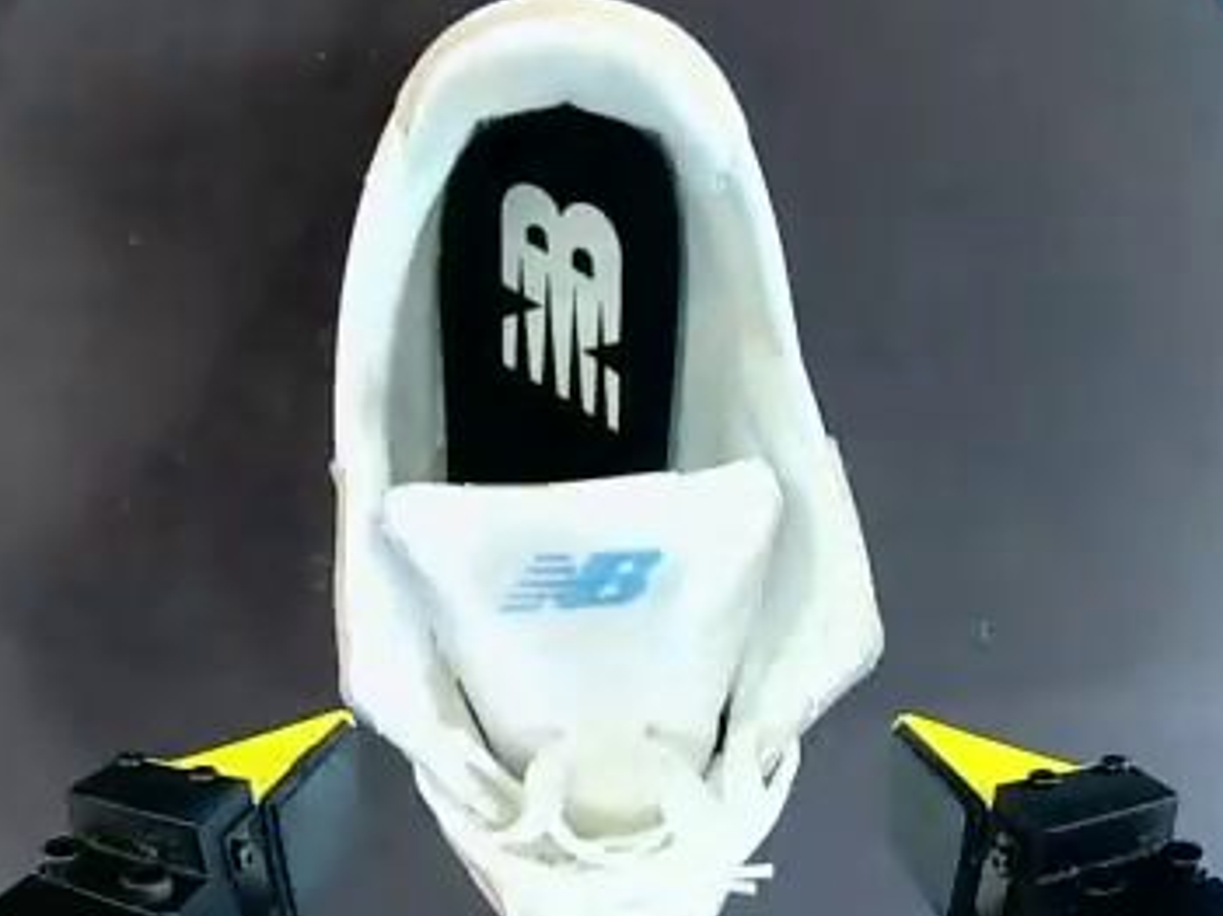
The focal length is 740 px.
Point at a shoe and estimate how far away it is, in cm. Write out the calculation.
Pixel: (602, 571)
Edge pixels: (341, 552), (819, 418)
Span in the image = √((819 - 341)² + (552 - 418)²) = 496 px
Actual span ≈ 9.3 cm
Distance from the camera = focal length · actual span / span in the image = 740 · 9.3 / 496 = 13.9 cm
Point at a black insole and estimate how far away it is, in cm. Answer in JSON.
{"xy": [557, 246], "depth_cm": 16.6}
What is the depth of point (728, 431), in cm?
15.3
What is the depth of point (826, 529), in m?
0.129
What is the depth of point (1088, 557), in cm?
25.6
